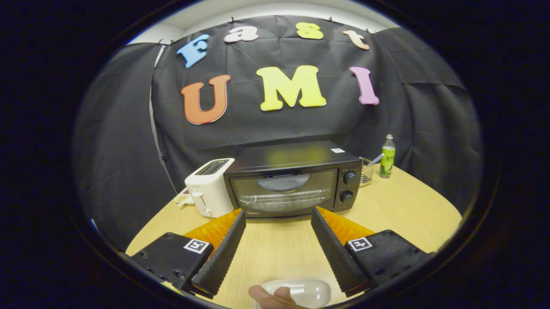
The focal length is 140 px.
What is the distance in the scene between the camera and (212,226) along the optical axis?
99mm

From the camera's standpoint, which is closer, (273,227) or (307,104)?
(273,227)

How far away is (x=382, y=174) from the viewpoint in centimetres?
46.6

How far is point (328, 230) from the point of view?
9.5 centimetres

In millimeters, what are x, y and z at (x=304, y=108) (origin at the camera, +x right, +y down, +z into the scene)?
(126, -294, 646)

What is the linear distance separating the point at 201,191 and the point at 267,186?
194 mm

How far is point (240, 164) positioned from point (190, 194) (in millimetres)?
191

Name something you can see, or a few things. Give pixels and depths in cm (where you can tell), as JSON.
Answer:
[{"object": "whitish dish", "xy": [300, 291]}, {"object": "black toaster oven", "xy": [296, 159], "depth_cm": 31.5}, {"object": "small wire basket", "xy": [366, 171]}, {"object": "white pop-up toaster", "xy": [209, 187], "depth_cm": 33.0}, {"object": "wooden table", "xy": [399, 206]}, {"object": "green-labelled bottle", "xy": [387, 156], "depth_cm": 43.4}]

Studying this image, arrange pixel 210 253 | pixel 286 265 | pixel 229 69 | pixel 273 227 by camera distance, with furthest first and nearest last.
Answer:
pixel 229 69
pixel 273 227
pixel 286 265
pixel 210 253

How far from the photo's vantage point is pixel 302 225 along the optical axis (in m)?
0.320

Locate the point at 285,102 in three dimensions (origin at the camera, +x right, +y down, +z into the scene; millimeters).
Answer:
(32, -326, 644)

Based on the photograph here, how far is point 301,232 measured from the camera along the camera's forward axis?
0.973 feet

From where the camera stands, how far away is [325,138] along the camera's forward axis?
66.4 cm

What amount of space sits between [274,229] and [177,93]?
943mm

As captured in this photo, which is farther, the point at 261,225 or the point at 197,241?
the point at 261,225

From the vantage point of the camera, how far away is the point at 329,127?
65.3 cm

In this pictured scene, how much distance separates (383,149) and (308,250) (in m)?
0.498

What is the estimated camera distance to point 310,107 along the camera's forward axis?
64.5 centimetres
